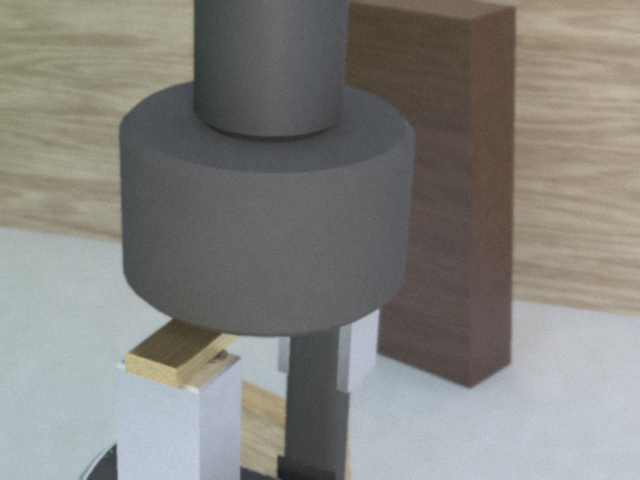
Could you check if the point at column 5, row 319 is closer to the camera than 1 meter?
no
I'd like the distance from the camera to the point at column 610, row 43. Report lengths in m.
2.60 meters or so.
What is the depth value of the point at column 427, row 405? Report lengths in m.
I'd estimate 2.49 meters.
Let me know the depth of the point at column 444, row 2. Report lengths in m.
2.39 meters.
